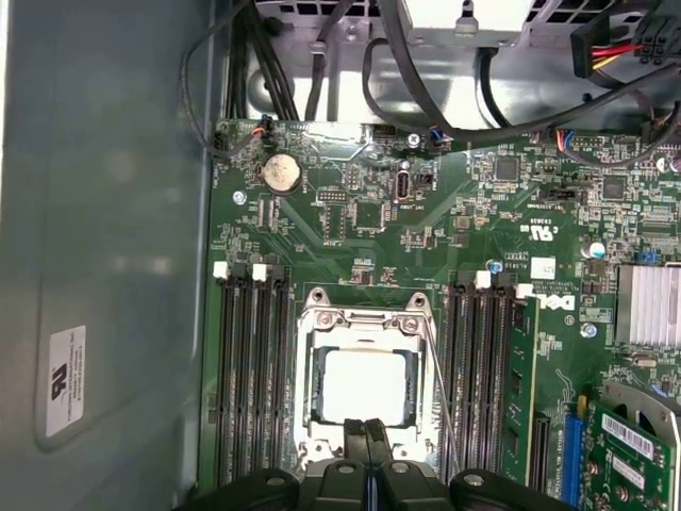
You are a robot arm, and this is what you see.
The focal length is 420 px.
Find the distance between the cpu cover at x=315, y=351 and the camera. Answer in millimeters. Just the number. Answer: 229
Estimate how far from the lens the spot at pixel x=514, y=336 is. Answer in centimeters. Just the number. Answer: 21.8
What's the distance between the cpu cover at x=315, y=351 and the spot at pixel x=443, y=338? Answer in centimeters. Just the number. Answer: 7.0
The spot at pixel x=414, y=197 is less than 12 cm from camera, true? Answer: No
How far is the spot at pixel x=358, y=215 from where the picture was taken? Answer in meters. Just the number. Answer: 0.233
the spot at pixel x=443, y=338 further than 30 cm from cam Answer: No
